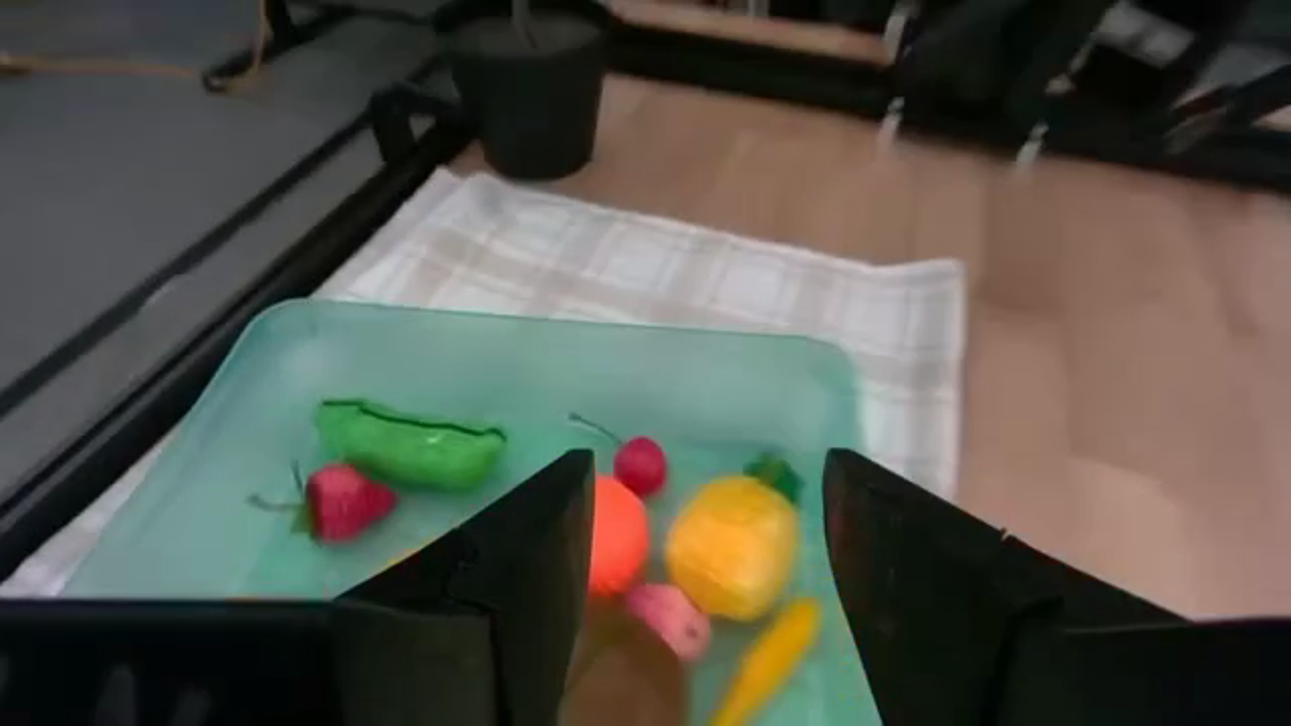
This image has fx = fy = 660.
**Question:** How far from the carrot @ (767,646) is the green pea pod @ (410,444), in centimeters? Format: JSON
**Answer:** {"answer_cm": 16.8}

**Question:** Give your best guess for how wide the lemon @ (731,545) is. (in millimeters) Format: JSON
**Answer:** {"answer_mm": 46}

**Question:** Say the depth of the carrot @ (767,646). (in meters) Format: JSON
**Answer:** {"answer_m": 0.243}

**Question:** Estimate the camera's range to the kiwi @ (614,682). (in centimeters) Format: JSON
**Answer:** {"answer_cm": 20.4}

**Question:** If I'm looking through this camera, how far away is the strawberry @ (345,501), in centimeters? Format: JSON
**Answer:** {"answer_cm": 26.6}

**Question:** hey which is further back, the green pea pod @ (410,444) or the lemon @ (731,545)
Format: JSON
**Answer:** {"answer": "green pea pod"}

